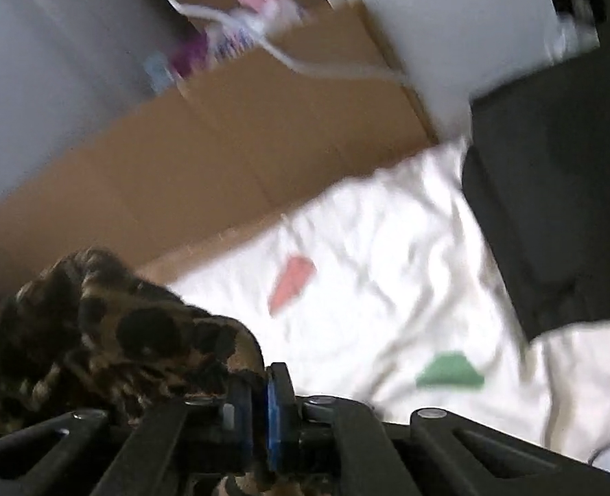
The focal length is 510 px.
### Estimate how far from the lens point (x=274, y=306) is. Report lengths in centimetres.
around 56.6 cm

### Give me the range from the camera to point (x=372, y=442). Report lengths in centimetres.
around 8.0 cm

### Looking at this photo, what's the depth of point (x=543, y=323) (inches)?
around 14.9 in

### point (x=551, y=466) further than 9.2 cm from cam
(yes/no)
no

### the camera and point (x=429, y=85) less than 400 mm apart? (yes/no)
no

